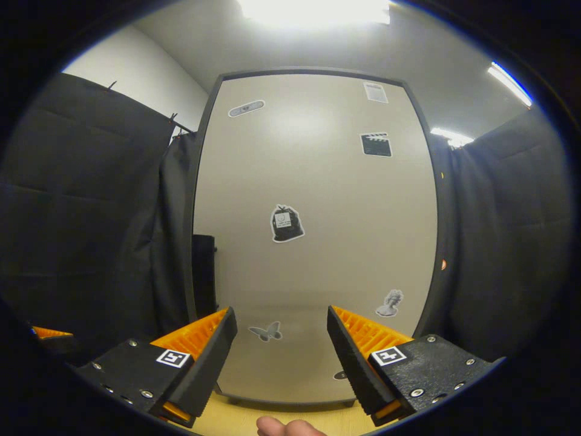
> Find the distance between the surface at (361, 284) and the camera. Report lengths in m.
Maybe 0.223 m.
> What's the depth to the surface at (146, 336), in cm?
The surface at (146, 336) sits about 44.2 cm away.
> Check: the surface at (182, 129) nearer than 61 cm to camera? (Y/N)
N.
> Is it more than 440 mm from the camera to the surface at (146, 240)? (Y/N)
Y.
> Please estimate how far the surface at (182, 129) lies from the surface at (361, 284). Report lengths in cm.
roughly 133.4 cm
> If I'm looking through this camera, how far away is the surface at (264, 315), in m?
I'd say 0.228 m.
